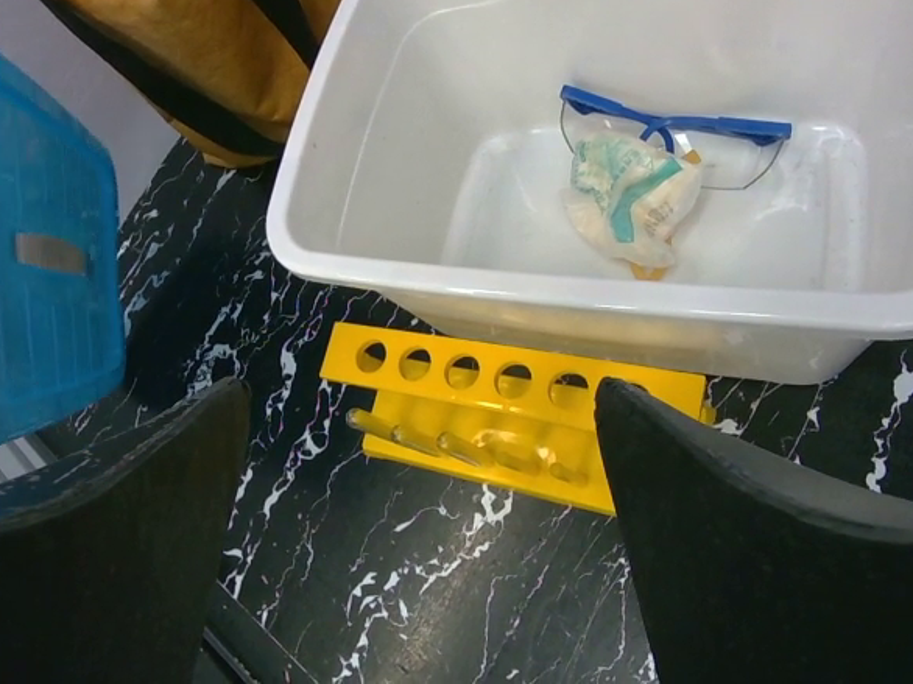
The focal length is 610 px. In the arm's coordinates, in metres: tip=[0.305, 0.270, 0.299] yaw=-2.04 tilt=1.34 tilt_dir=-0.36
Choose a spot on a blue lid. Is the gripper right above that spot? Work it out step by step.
Blue lid: at (25, 345)
Going straight down, the gripper lands at: (617, 522)
Error right in the picture ≈ -0.302 m
Error up in the picture ≈ 0.095 m
Picture right, in the arm's axes = (cos(yaw), sin(yaw)) = (cos(-2.04), sin(-2.04)) = (-0.452, -0.892)
Picture up, in the arm's axes = (-sin(yaw), cos(yaw)) = (0.892, -0.452)
Move = error right × picture right + error up × picture up = -0.302 × (-0.452, -0.892) + 0.095 × (0.892, -0.452) = (0.221, 0.226) m
New position = tip + move = (0.305, 0.270) + (0.221, 0.226) = (0.526, 0.496) m
Length of the move = √(0.221² + 0.226²) = 0.316 m
Lined up (within 0.02 m)? 0.316 ≥ 0.02, so no
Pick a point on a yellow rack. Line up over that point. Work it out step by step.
Yellow rack: at (507, 435)
Going straight down, the gripper lands at: (617, 522)
Error right in the picture ≈ -0.056 m
Error up in the picture ≈ 0.051 m
Picture right, in the arm's axes = (cos(yaw), sin(yaw)) = (cos(-2.04), sin(-2.04)) = (-0.452, -0.892)
Picture up, in the arm's axes = (-sin(yaw), cos(yaw)) = (0.892, -0.452)
Move = error right × picture right + error up × picture up = -0.056 × (-0.452, -0.892) + 0.051 × (0.892, -0.452) = (0.071, 0.027) m
New position = tip + move = (0.305, 0.270) + (0.071, 0.027) = (0.376, 0.297) m
Length of the move = √(0.071² + 0.027²) = 0.076 m
Already lined up (within 0.02 m)? 0.076 ≥ 0.02, so no
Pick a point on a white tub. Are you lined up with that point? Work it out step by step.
White tub: at (423, 173)
Going straight down, the gripper lands at: (617, 522)
Error right in the picture ≈ -0.097 m
Error up in the picture ≈ 0.245 m
Picture right, in the arm's axes = (cos(yaw), sin(yaw)) = (cos(-2.04), sin(-2.04)) = (-0.452, -0.892)
Picture up, in the arm's axes = (-sin(yaw), cos(yaw)) = (0.892, -0.452)
Move = error right × picture right + error up × picture up = -0.097 × (-0.452, -0.892) + 0.245 × (0.892, -0.452) = (0.262, -0.024) m
New position = tip + move = (0.305, 0.270) + (0.262, -0.024) = (0.567, 0.246) m
Length of the move = √(0.262² + (-0.024)²) = 0.263 m
Lined up (within 0.02 m)? 0.263 ≥ 0.02, so no
